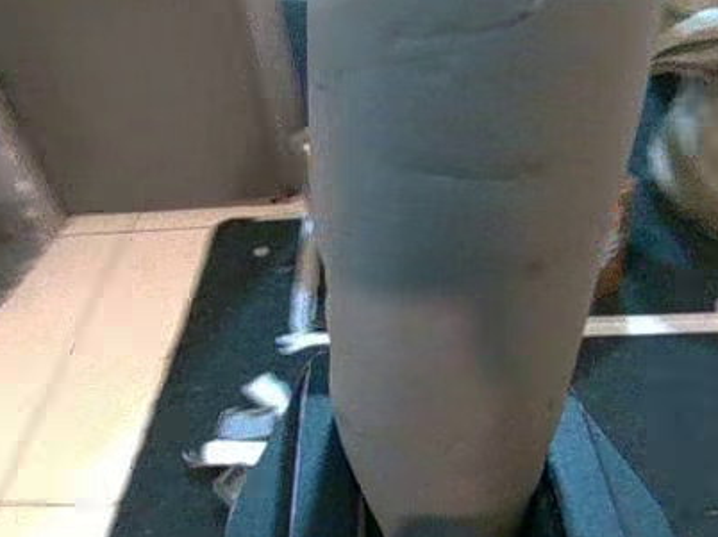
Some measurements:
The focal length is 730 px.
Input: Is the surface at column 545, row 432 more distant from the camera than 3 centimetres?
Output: Yes
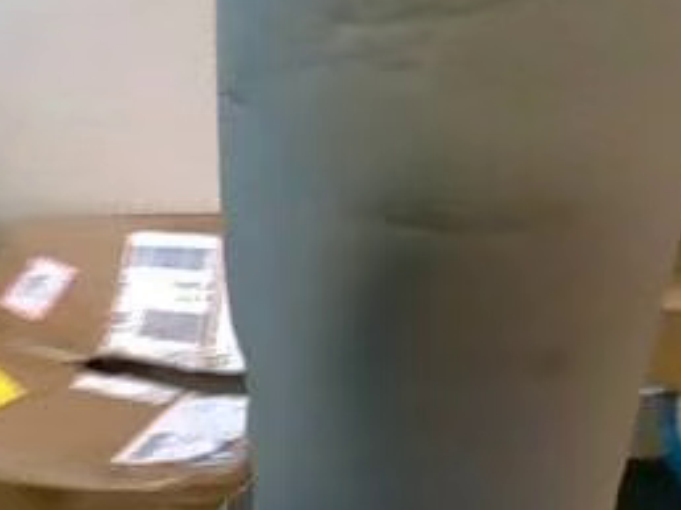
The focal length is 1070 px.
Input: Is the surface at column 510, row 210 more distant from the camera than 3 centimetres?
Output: Yes
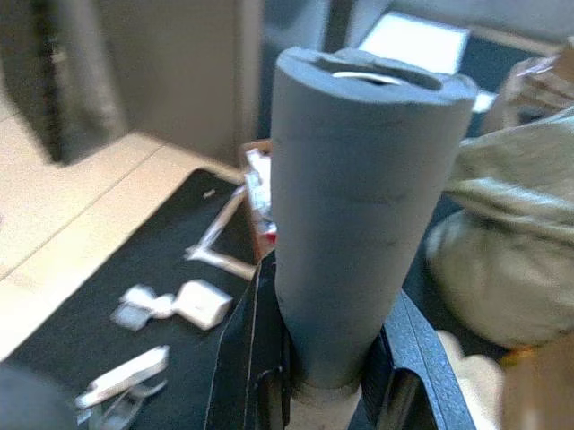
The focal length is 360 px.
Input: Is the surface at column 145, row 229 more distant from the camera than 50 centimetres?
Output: Yes
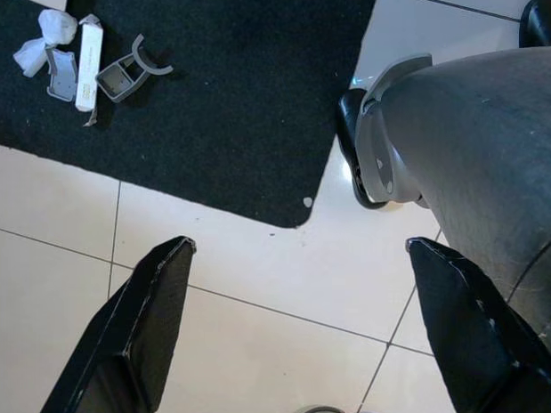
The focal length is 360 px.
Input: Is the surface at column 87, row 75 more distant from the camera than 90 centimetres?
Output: No
